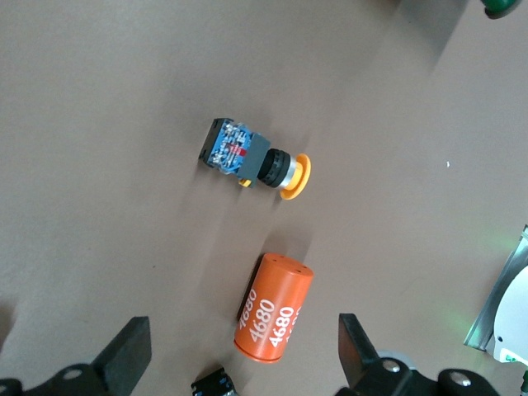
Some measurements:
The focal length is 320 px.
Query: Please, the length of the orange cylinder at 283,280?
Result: 3.4 inches
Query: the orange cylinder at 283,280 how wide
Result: 1.7 inches
